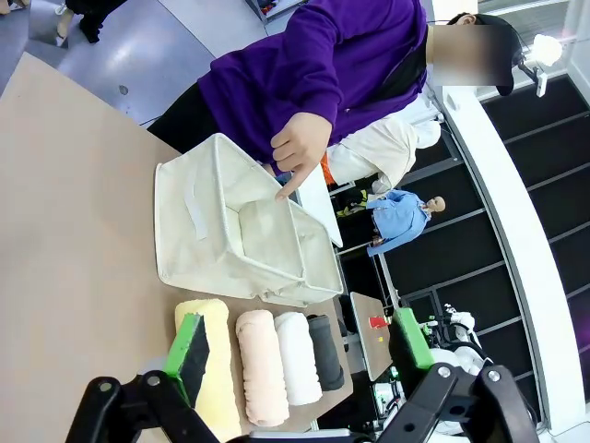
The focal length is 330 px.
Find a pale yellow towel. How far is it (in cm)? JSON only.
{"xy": [216, 406], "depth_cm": 39.4}
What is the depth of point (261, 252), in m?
0.723
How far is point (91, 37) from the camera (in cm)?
142.0
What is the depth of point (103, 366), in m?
0.324
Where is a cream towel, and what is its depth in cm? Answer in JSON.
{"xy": [267, 406], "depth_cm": 51.8}
